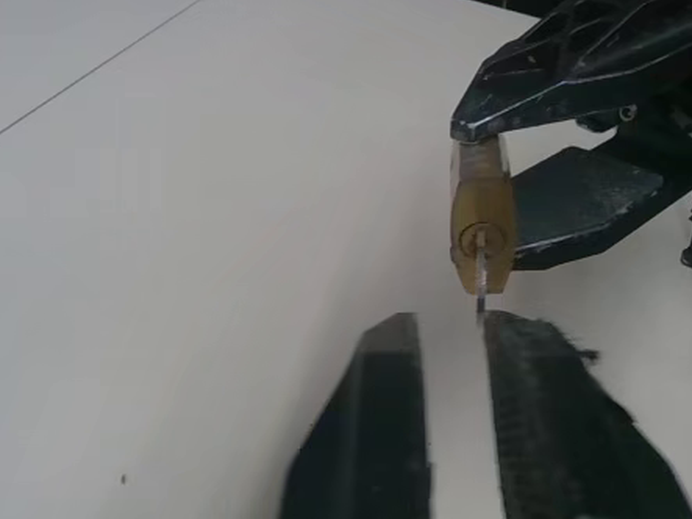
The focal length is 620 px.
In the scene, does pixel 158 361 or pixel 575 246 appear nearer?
pixel 575 246

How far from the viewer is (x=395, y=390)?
7.7 centimetres

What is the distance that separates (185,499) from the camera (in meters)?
0.188

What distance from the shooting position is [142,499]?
0.613ft

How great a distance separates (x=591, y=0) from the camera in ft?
0.405

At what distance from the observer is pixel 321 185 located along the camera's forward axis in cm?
31.3

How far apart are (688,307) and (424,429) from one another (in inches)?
10.43

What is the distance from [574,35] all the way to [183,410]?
16.5 cm

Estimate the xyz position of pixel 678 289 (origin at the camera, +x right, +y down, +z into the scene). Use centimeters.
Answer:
(16.6, 1.5, 29.2)

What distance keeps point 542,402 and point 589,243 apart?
73 millimetres

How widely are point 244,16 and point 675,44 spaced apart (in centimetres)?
39.3

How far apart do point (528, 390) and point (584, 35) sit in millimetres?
79

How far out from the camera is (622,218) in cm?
13.5

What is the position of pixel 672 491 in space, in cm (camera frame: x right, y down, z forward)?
(3.5, 2.5, 6.2)

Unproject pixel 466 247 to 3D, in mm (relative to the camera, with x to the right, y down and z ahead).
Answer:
(22, -2, 111)

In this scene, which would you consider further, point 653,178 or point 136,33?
point 136,33

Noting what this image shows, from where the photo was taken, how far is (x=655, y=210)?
0.141m

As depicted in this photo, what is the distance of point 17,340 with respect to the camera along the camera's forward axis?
222 millimetres

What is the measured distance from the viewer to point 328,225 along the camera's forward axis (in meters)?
0.290

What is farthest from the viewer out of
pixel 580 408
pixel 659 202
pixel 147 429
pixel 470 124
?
pixel 147 429

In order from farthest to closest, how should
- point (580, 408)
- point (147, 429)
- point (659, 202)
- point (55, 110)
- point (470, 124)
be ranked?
point (55, 110), point (147, 429), point (659, 202), point (470, 124), point (580, 408)

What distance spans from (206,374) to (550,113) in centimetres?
15.6

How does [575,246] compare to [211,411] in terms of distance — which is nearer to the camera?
[575,246]
